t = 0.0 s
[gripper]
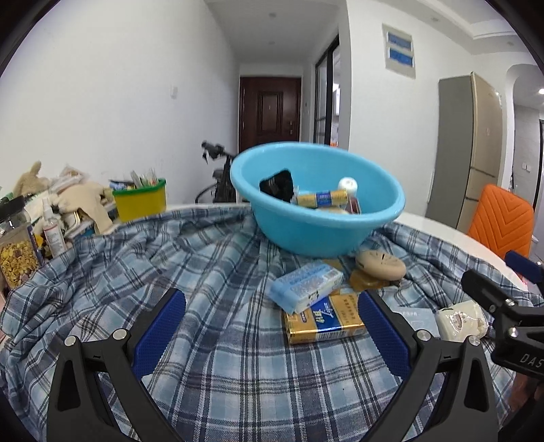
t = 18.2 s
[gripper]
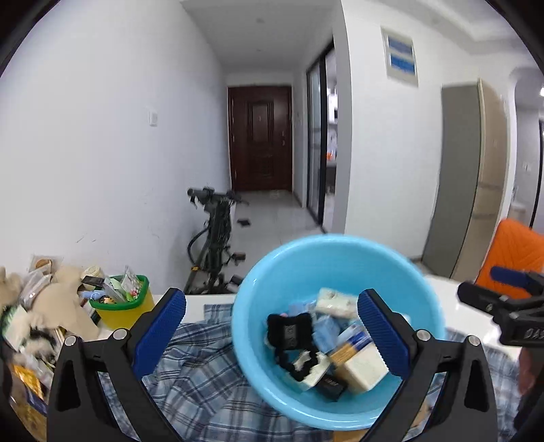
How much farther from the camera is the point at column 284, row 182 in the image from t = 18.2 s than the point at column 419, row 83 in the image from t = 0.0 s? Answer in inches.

116.7

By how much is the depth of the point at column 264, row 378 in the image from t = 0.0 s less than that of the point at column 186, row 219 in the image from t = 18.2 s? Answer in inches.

58.1

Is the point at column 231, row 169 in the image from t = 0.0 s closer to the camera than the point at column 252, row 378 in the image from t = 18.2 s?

No

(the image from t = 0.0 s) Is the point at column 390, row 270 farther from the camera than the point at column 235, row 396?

Yes

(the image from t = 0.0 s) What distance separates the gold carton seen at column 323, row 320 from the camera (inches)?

7.6

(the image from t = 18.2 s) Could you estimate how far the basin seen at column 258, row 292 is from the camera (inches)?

11.1

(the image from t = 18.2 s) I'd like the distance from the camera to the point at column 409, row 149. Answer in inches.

51.2

